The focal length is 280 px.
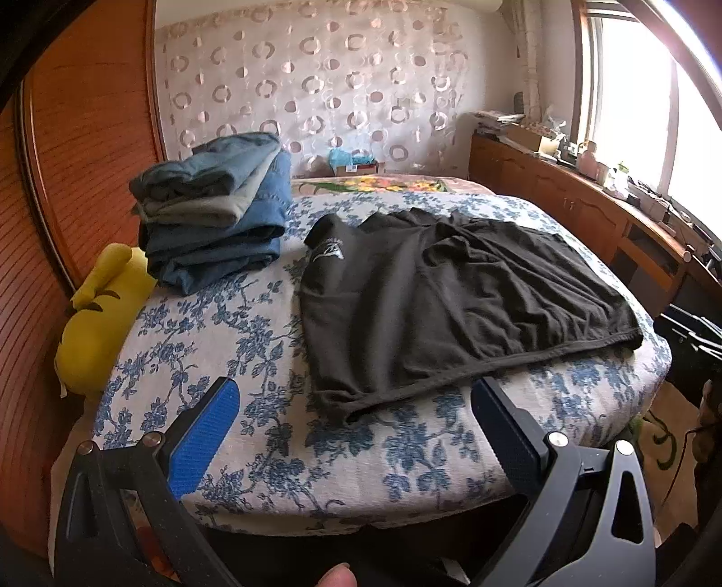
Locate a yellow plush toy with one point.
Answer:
(99, 325)

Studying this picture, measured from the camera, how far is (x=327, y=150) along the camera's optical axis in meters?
1.81

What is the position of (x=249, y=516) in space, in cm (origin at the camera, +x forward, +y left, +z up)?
(12.8, 6.4, -13.2)

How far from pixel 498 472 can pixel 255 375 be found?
7.33 inches

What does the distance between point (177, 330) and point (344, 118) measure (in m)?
1.97

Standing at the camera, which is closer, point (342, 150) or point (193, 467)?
point (193, 467)

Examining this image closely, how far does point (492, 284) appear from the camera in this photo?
26.2 centimetres

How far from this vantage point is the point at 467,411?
6.88 inches

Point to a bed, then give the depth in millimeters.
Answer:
(253,434), 163 millimeters

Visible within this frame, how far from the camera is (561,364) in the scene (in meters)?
0.20

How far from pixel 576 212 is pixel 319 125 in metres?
1.73

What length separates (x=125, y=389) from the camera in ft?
0.59

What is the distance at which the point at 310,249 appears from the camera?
0.33 metres

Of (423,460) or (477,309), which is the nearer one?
(423,460)

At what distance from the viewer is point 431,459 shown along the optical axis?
15.1cm

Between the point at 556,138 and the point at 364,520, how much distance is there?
2.08 metres

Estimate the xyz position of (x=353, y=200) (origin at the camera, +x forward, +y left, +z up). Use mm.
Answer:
(449, 0, 175)

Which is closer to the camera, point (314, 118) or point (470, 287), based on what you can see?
point (470, 287)

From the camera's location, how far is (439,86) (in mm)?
1505
